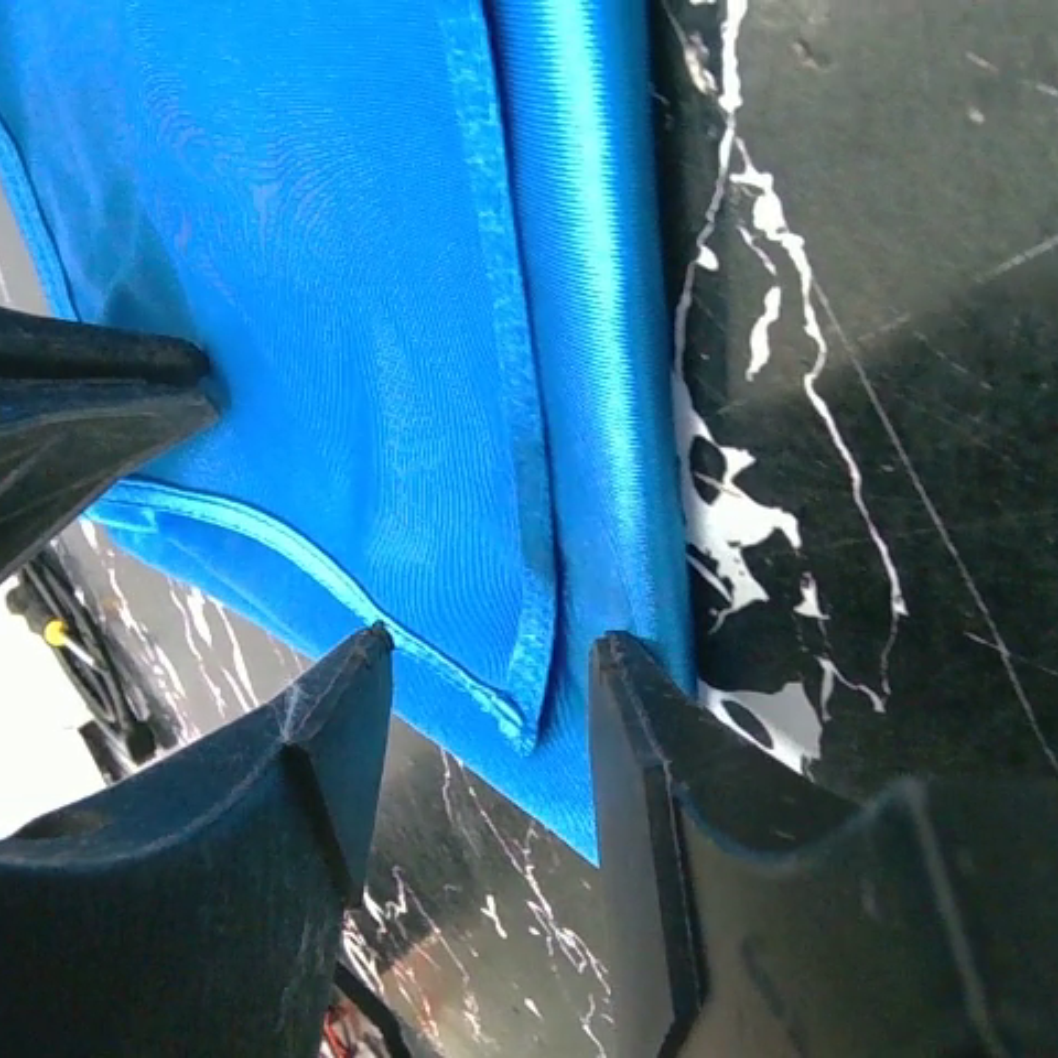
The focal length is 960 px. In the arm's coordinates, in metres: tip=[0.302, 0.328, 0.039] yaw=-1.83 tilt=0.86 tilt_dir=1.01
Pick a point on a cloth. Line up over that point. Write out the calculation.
Cloth: at (274, 203)
Where the gripper would land: (559, 604)
Error right in the image ≈ -0.079 m
Error up in the image ≈ 0.046 m
Image right, in the arm's axes = (cos(yaw), sin(yaw)) = (cos(-1.83), sin(-1.83)) = (-0.256, -0.967)
Image up, in the arm's axes = (-sin(yaw), cos(yaw)) = (0.967, -0.256)
Move = error right × image right + error up × image up = -0.079 × (-0.256, -0.967) + 0.046 × (0.967, -0.256) = (0.065, 0.065) m
Target = tip + move = (0.302, 0.328) + (0.065, 0.065) = (0.367, 0.393) m
Distance to move = √(0.065² + 0.065²) = 0.092 m
Lined up already (within 0.02 m)? 0.092 ≥ 0.02, so no
